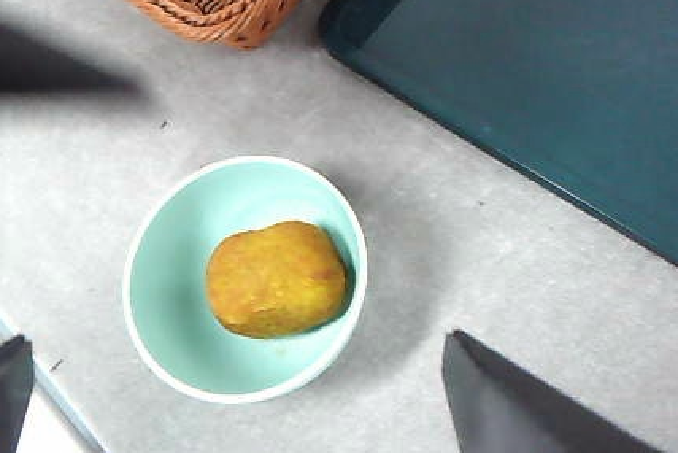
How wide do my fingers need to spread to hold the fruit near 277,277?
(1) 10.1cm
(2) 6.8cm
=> 2
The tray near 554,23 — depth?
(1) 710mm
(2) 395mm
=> 2
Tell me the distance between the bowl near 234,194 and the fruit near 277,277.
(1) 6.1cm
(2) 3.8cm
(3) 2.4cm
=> 1
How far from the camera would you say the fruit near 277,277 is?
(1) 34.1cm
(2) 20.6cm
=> 1
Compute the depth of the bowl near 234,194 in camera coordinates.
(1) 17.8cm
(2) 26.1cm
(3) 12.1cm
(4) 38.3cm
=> 4
